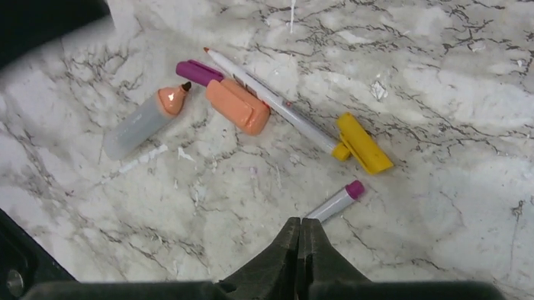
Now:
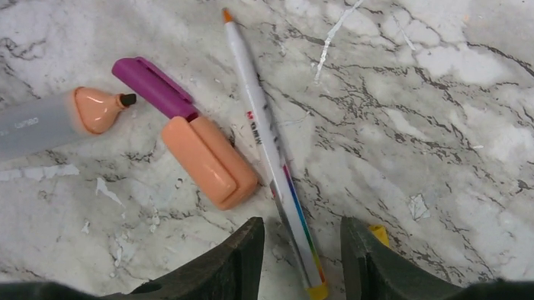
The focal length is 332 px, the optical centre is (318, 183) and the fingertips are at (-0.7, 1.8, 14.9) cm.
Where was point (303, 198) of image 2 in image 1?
[301, 113]
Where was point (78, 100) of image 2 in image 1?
[160, 95]
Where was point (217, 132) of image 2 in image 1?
[238, 85]
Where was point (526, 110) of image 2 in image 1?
out of view
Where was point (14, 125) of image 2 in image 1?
[130, 122]
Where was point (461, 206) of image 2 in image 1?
[408, 78]
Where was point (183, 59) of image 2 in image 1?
[214, 53]
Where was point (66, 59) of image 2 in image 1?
[154, 79]
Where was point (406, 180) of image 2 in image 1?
[364, 74]
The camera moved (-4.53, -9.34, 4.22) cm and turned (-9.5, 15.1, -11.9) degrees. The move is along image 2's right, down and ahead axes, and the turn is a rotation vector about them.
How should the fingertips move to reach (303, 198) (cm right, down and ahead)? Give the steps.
Same point in image 1: (301, 113)
Lens distortion: small
Corrected for the turn = (301, 113) rotated by (9.5, -15.1, 11.9) degrees = (230, 36)
Parallax in y = 36 − 198 = -162 px
Pixels from centre = 36 − 183 = -147 px
Depth = (focal length × move down − pixels from centre × move ahead) / parallax = (332 × (-9.34) − (-147) × 4.22) / (-162) = (-3100.88 − (-620.34)) / (-162) = -2480.54 / (-162) = 15.3 cm
Right of the camera = (x − centre x) × depth / focal length = (303 − 318) × 15.3 / 332 = -0.7 cm
Down from the camera = (y − centre y) × depth / focal length = (198 − 183) × 15.3 / 332 = 0.7 cm
Offset = (right, down, depth) − fingertips = (-0.7, 0.7, 15.3) − (-0.7, 1.8, 14.9) = (0.0, -1.1, 0.4) cm
Would the fingertips close on that exact spot? maybe
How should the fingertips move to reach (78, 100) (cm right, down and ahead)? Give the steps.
Same point in image 1: (160, 95)
Lens distortion: small
Corrected for the turn = (160, 95) rotated by (9.5, -15.1, 11.9) degrees = (52, -41)
Parallax in y = -41 − 100 = -141 px
Pixels from centre = -41 − 183 = -224 px
Depth = (focal length × move down − pixels from centre × move ahead) / parallax = (332 × (-9.34) − (-224) × 4.22) / (-141) = (-3100.88 − (-945.28)) / (-141) = -2155.6 / (-141) = 15.3 cm
Right of the camera ≈ -11.2 cm
Down from the camera ≈ -3.9 cm
Offset = (right, down, depth) − fingertips = (-11.2, -3.9, 15.3) − (-0.7, 1.8, 14.9) = (-10.5, -5.7, 0.4) cm
Would the fingertips close on that exact spot? no
